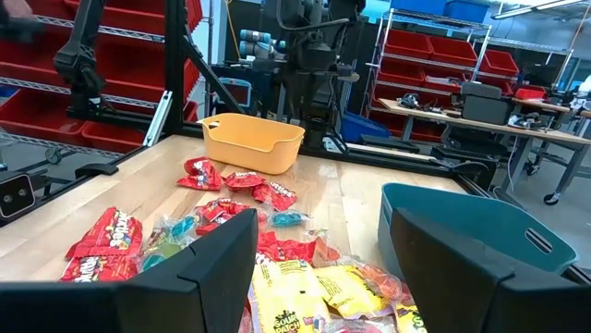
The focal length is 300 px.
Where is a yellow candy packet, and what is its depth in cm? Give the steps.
Location: (347, 294)
Opposite edges: (324, 267), (373, 317)
Size in pixels = √((373 - 324)² + (317 - 267)²) = 70 px
Actual size ≈ 7.0 cm
Depth = focal length · actual size / size in pixels = 300 · 7.0 / 70 = 30.0 cm
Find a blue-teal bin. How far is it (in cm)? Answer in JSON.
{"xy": [489, 220], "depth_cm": 44.1}
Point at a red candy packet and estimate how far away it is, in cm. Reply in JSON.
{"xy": [112, 239], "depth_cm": 32.7}
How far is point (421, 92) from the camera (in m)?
3.159
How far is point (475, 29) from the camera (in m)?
3.246
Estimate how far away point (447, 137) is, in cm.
294.7
